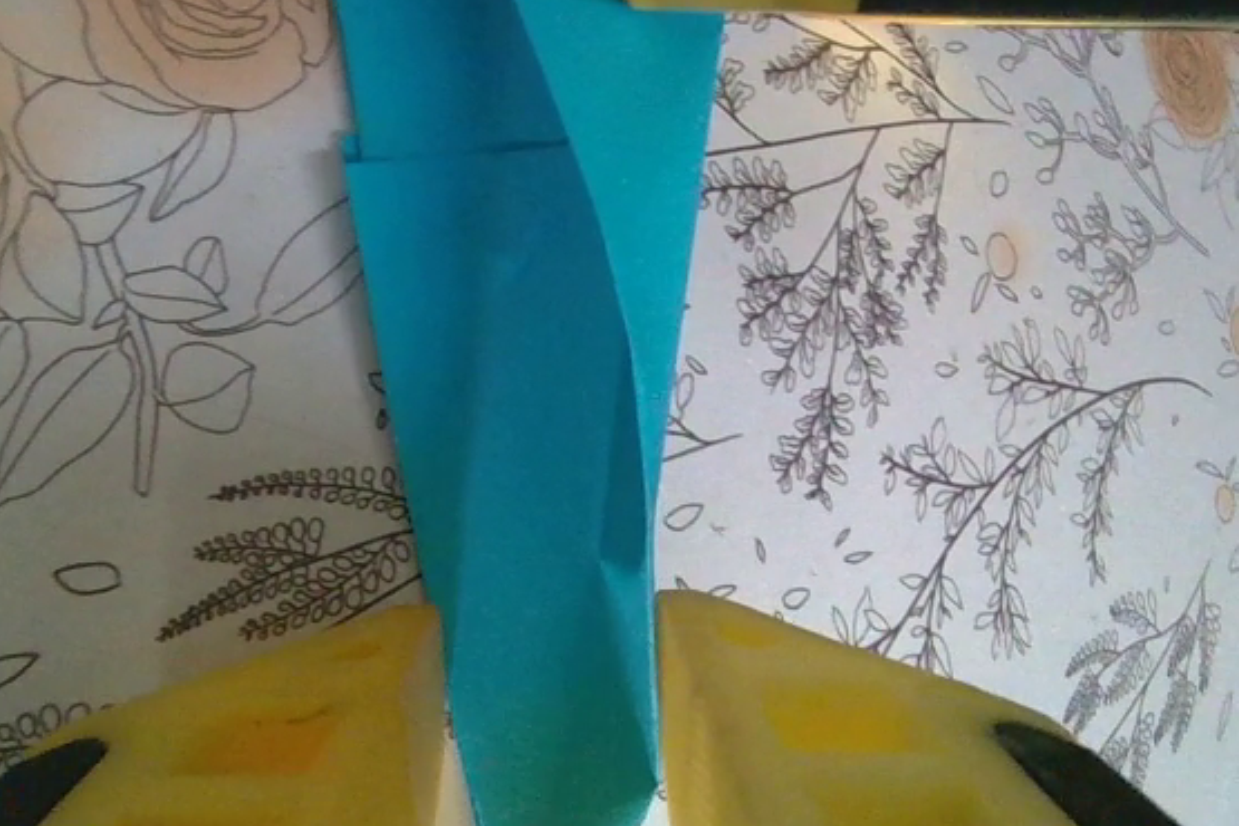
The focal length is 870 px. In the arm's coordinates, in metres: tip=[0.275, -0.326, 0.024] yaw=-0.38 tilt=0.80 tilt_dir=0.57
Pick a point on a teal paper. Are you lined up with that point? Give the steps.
Teal paper: at (532, 112)
Spot straight below the gripper: (544, 637)
Error right in the image ≈ -0.004 m
Error up in the image ≈ 0.058 m
Image right, in the arm's axes = (cos(yaw), sin(yaw)) = (cos(-0.38), sin(-0.38)) = (0.929, -0.371)
Image up, in the arm's axes = (-sin(yaw), cos(yaw)) = (0.371, 0.929)
Move = error right × image right + error up × image up = -0.004 × (0.929, -0.371) + 0.058 × (0.371, 0.929) = (0.018, 0.055) m
Goal = tip + move = (0.275, -0.326) + (0.018, 0.055) = (0.293, -0.271) m
Length of the move = √(0.018² + 0.055²) = 0.058 m
Lined up (within 0.02 m)? 0.058 ≥ 0.02, so no
